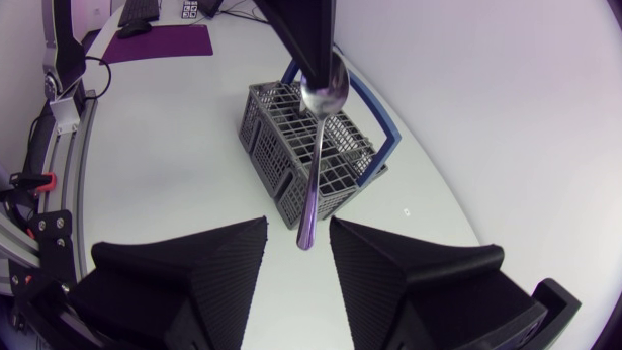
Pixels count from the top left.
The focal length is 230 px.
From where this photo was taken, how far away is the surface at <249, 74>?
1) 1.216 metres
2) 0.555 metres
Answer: 2)
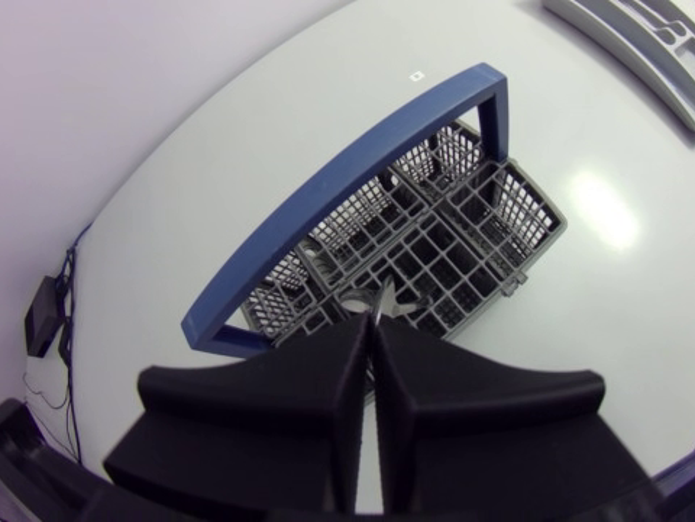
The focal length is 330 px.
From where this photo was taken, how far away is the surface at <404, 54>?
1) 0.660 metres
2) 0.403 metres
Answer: 2)
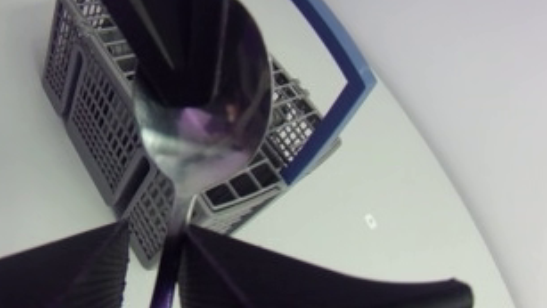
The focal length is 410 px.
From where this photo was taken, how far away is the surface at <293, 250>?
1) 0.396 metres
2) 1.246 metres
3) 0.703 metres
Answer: 1)
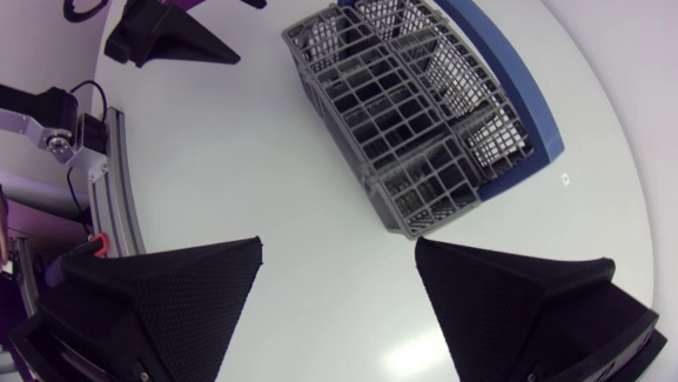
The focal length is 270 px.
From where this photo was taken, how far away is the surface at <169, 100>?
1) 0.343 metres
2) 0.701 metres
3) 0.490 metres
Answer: 1)
